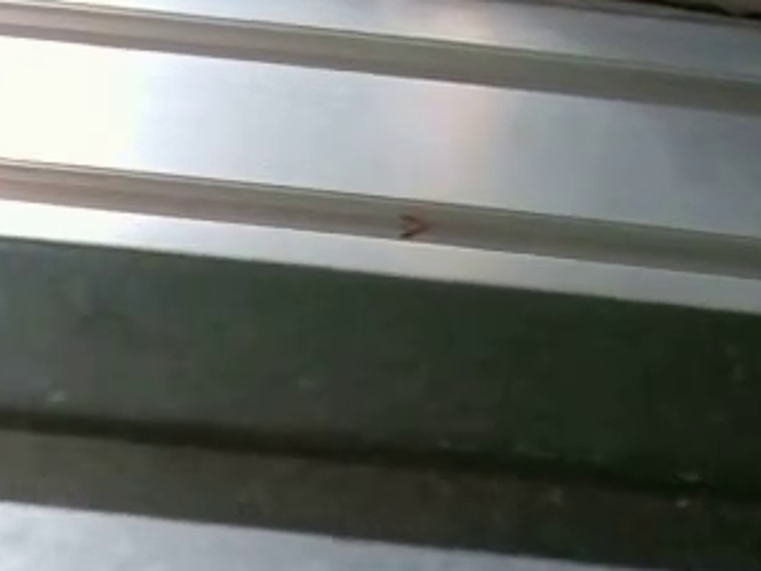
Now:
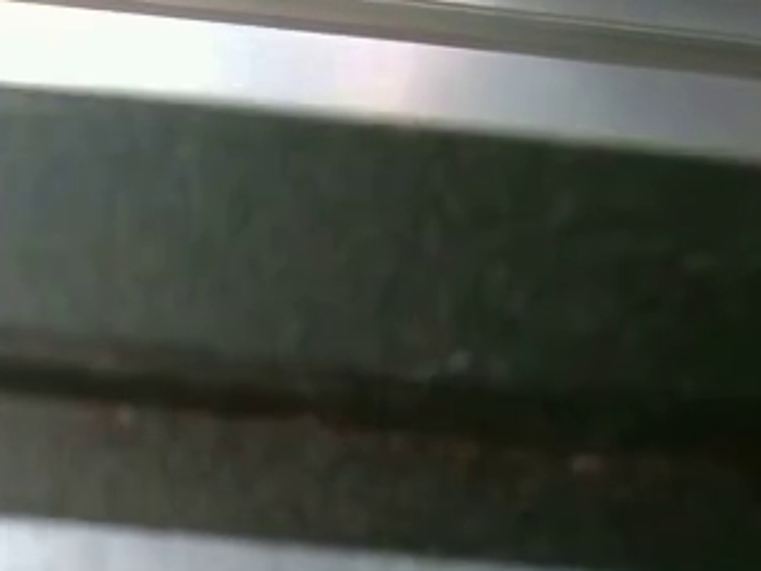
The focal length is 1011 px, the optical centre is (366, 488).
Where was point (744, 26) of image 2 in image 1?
out of view
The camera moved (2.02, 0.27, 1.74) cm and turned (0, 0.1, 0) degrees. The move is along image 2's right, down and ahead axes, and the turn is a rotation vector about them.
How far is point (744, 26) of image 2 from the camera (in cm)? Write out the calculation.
In image 1: out of view, so can't triangulate
Estimated depth ≈ 21.8 cm
